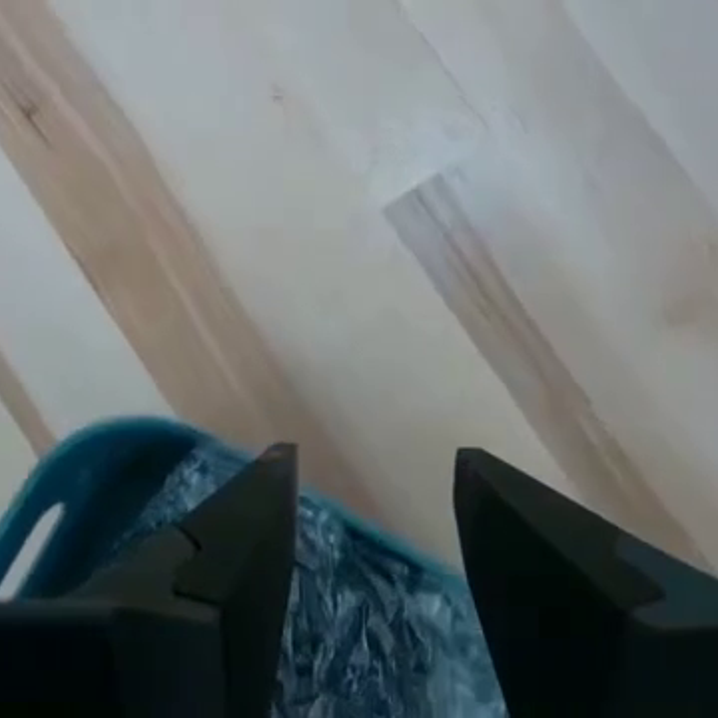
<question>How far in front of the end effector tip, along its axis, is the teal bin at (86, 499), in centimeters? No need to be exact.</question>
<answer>6 centimeters</answer>
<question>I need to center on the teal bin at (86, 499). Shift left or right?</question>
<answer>left</answer>
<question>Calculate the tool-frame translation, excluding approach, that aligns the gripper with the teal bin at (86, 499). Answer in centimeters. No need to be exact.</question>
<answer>7 centimeters left, then 4 centimeters down</answer>
